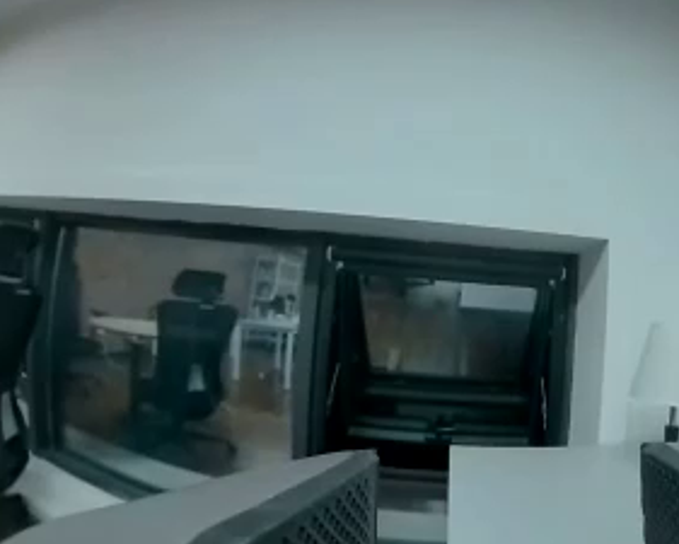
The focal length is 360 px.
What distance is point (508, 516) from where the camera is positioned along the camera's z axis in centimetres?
51.9

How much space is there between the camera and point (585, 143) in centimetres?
86.0

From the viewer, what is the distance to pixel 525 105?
3.046 feet

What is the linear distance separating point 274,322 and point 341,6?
3.768 ft

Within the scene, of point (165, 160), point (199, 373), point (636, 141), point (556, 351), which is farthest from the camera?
point (199, 373)

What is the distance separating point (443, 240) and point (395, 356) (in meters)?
0.585

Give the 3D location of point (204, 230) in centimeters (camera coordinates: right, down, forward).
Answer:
(-55.1, -16.0, 156.3)

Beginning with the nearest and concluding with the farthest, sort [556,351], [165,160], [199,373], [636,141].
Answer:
[636,141], [556,351], [165,160], [199,373]

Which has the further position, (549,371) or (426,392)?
(426,392)

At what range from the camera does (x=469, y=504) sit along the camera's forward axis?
582mm

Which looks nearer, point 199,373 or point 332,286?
point 332,286

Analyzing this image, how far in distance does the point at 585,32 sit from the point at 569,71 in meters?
0.199

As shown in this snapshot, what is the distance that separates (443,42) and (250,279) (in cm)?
108.3

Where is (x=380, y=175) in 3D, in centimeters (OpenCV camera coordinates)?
(10.7, -27.5, 103.5)

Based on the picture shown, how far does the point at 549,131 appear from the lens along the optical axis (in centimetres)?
89.9

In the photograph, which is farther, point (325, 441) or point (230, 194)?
point (325, 441)

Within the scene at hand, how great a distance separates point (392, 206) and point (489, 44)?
629mm

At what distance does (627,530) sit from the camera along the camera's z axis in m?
0.388

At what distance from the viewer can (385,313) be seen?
4.856 ft

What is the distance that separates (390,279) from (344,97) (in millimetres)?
688

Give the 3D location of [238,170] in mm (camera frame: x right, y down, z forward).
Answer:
(-323, -306, 1176)

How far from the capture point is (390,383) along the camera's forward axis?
1.610 meters

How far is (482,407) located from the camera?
4.814 feet
